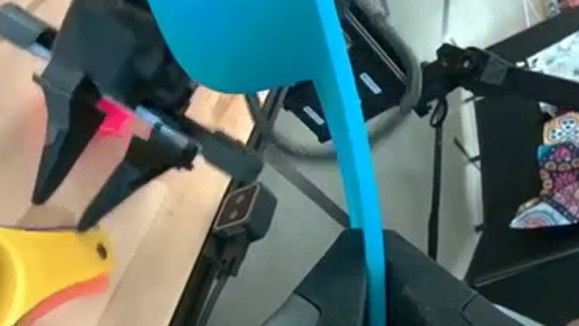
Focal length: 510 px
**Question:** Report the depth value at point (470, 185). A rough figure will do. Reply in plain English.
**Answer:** 296 centimeters from the camera.

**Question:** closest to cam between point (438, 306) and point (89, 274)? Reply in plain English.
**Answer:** That's point (438, 306).

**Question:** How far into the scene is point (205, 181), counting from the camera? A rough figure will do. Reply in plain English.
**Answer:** Somewhere near 48 centimeters.

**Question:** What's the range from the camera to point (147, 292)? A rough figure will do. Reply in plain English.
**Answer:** Maybe 40 centimeters.

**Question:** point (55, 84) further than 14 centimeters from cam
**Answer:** yep

